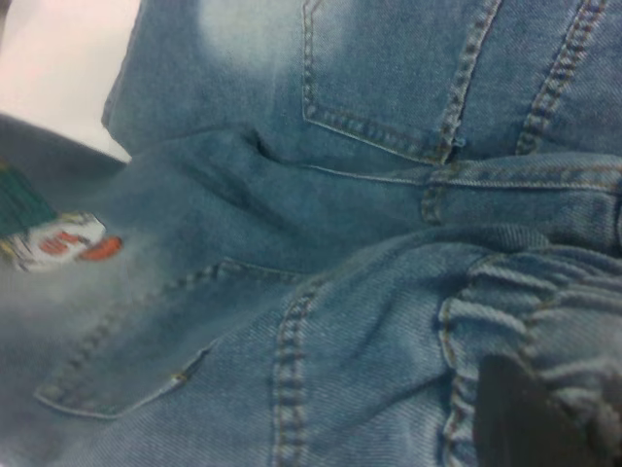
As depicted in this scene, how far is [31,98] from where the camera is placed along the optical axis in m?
0.72

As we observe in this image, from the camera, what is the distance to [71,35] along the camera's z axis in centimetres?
66.4

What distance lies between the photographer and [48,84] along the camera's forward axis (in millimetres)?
686

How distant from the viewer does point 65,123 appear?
0.64 m

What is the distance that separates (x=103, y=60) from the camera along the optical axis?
1.942ft

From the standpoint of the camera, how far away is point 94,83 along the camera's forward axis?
23.55 inches
